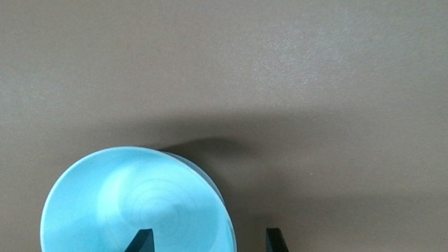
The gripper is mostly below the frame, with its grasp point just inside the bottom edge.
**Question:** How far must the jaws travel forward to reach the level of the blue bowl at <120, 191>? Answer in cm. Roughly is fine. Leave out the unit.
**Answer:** 4

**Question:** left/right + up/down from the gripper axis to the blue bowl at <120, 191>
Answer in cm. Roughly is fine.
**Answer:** 6 to the left, 2 up

